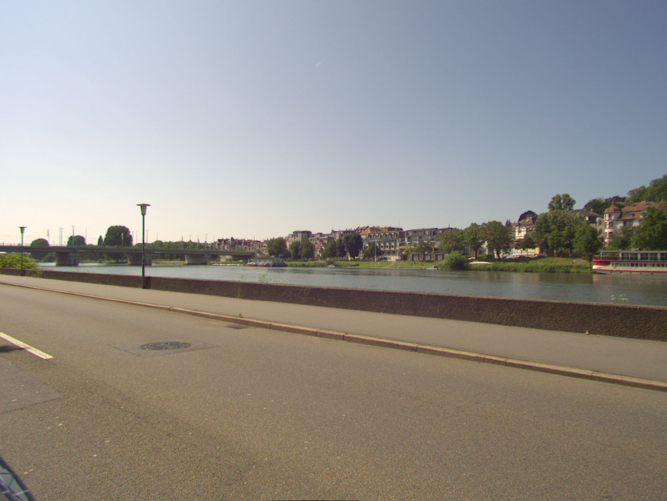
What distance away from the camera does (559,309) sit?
842 centimetres

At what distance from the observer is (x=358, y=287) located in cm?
1350

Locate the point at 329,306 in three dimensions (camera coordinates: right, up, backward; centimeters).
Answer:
(-11, -158, -1218)

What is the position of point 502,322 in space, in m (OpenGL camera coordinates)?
(3.62, -1.50, -9.10)

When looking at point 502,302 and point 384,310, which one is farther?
point 384,310

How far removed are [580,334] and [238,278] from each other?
11964 millimetres

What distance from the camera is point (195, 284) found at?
16.7m

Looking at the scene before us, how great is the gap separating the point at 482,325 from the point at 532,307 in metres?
1.10

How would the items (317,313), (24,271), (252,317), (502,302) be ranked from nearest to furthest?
(502,302) < (252,317) < (317,313) < (24,271)

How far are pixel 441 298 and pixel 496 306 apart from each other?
127 cm

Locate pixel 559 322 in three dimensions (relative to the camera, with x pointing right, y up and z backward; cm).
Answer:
(447, -139, -843)

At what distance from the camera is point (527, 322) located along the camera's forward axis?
8.80 meters

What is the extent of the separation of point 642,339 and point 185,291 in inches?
593

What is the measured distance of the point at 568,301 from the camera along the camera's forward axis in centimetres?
857

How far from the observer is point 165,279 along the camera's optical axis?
18282 millimetres

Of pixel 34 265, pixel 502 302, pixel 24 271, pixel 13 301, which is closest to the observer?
pixel 502 302

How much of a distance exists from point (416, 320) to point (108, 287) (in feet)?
60.8

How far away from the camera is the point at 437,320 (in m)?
9.79

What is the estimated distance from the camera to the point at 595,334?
26.4ft

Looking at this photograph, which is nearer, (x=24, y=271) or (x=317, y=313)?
(x=317, y=313)

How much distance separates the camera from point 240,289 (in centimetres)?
1487

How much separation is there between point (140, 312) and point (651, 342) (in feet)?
40.5

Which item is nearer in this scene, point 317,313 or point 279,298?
point 317,313
